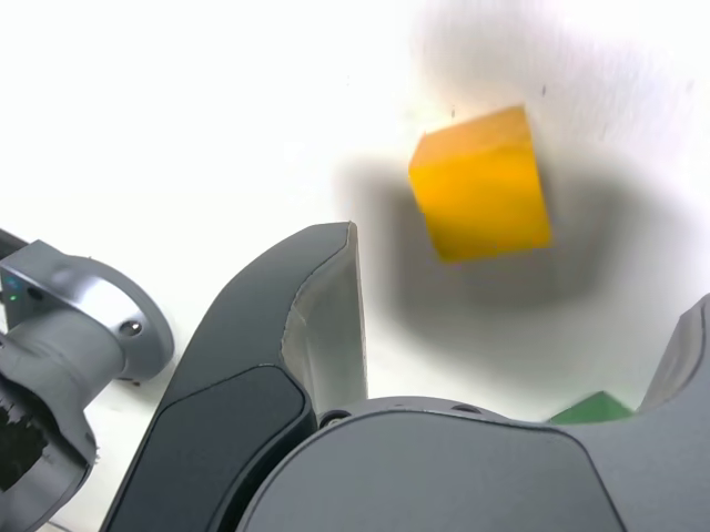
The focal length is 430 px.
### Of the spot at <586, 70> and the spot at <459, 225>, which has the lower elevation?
The spot at <586, 70>.

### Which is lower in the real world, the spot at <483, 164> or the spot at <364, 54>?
The spot at <364, 54>.

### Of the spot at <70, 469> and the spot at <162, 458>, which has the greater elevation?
The spot at <162, 458>.

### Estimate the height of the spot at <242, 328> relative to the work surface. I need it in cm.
12.6 centimeters.

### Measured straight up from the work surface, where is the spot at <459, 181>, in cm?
4.0 centimeters.

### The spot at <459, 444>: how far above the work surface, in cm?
14.5 centimeters.

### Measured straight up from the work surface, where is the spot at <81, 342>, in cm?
4.1 centimeters.

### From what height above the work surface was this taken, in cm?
18.1 centimeters.

